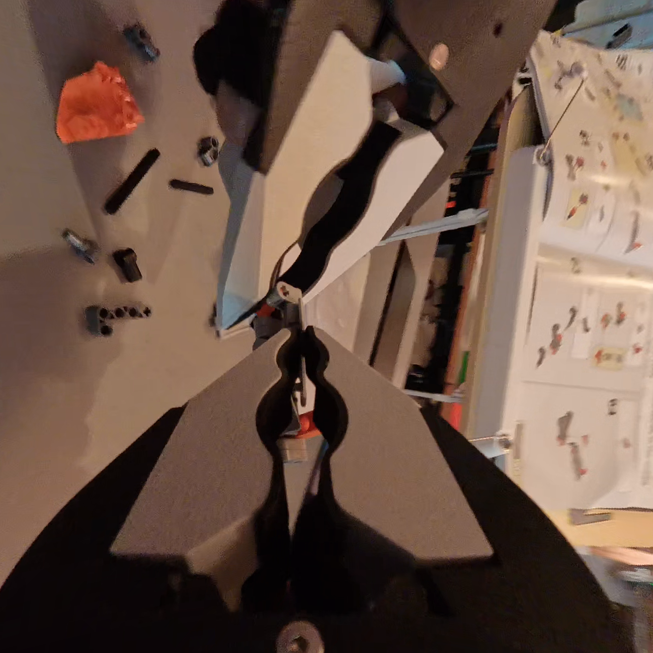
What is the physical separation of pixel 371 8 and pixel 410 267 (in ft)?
1.842

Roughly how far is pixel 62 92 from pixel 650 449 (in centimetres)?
44.1

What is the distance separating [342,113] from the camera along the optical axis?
0.128 meters

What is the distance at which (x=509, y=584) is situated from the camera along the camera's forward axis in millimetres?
58

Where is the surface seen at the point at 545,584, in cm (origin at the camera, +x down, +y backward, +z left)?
(3.9, -5.8, -3.3)

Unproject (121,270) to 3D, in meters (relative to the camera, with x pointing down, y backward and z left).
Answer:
(-0.026, -0.204, 0.107)

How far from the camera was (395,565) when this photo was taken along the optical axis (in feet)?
0.202

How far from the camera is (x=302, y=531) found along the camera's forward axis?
36.7 cm

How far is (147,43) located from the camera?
20.9 cm

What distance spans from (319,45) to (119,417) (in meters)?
0.186

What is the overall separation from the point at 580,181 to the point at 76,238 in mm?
304

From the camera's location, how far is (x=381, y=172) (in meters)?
0.152

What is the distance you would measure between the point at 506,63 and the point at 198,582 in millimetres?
175

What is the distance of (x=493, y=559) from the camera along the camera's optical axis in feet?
0.202

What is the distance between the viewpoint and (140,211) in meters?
0.214

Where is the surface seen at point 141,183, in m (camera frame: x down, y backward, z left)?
(-0.072, -0.215, 0.098)

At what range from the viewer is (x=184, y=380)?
0.797 ft
